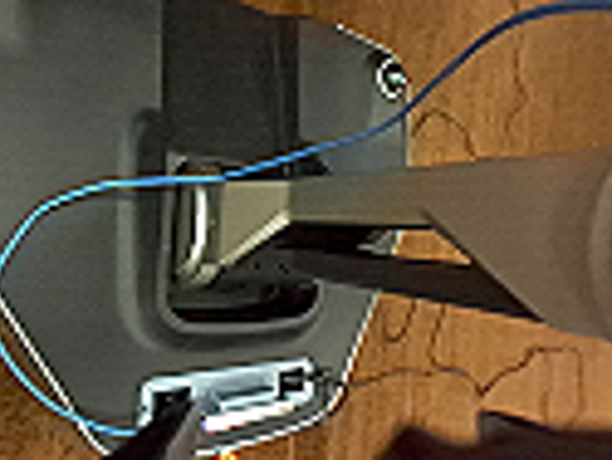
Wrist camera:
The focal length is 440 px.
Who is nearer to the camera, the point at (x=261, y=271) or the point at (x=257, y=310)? The point at (x=261, y=271)
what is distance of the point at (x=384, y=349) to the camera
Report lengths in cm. 115.2 centimeters
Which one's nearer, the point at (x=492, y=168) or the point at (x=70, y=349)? The point at (x=492, y=168)
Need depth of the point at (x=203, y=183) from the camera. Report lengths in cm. 39.0 centimeters
